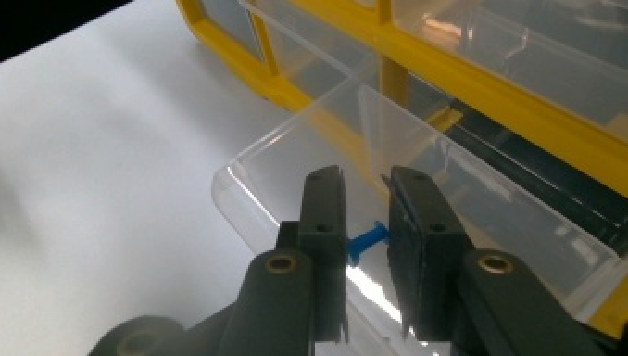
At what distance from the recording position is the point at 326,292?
76mm

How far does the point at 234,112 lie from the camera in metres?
0.323

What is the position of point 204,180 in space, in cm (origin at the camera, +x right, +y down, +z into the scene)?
(-7.6, 0.2, 28.6)

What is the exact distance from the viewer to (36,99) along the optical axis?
37.6cm

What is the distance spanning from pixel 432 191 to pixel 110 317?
220mm

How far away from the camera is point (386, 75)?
0.577 feet

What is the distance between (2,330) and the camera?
0.243 meters

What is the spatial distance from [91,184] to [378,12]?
24.8cm

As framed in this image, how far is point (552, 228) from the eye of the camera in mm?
128

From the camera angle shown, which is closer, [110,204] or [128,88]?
[110,204]

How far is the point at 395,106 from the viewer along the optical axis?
0.532 feet

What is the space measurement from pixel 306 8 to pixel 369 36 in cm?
4.6

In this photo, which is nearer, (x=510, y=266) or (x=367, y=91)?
(x=510, y=266)

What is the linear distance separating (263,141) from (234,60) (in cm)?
19.0

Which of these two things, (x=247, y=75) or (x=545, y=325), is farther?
(x=247, y=75)

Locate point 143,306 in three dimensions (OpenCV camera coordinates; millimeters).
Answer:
(-98, 75, 237)

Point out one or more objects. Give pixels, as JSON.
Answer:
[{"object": "small blue pin", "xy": [365, 240]}]

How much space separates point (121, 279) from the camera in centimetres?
25.1
